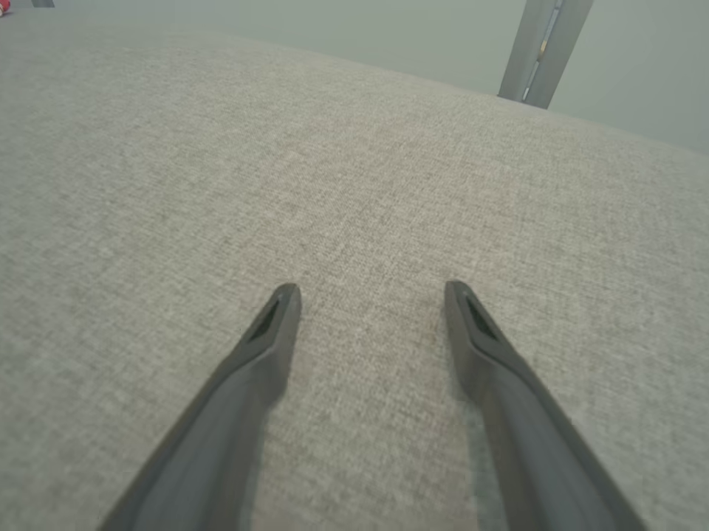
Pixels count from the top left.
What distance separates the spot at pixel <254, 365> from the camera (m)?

0.079

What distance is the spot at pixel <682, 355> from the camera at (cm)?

10.1

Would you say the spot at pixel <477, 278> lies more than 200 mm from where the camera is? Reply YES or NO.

NO

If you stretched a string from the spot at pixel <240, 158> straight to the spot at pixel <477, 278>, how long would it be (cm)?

10.7

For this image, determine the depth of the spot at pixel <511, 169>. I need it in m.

0.164

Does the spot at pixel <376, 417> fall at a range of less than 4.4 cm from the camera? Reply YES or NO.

NO

